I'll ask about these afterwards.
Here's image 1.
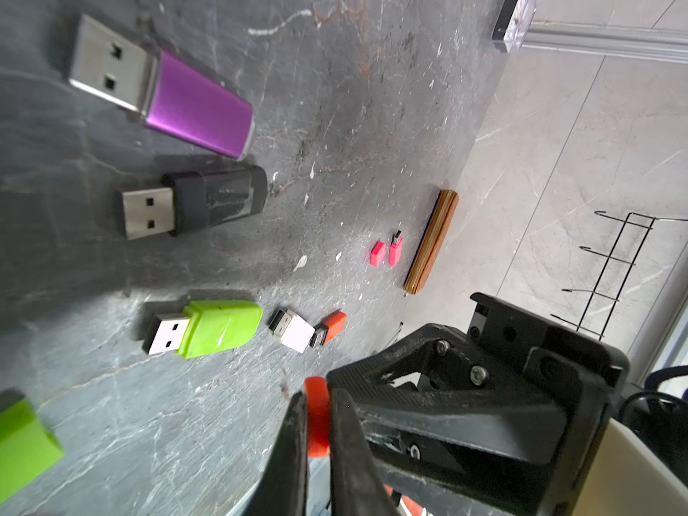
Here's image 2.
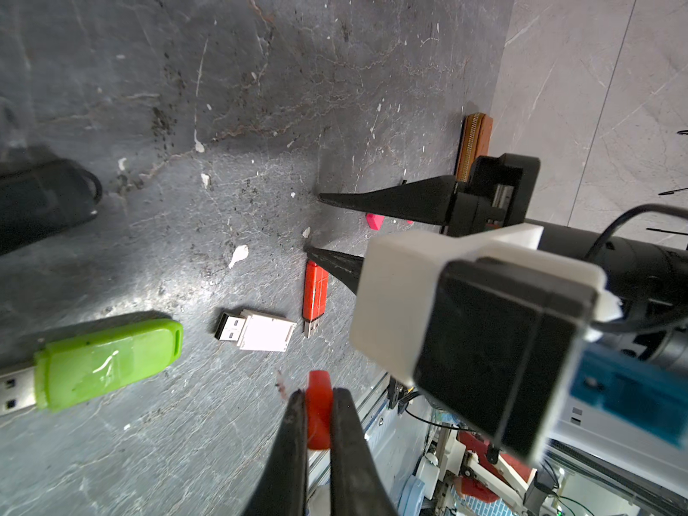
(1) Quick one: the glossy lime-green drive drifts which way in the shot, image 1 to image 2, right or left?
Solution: Left
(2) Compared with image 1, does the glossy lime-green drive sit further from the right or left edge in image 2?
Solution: Right
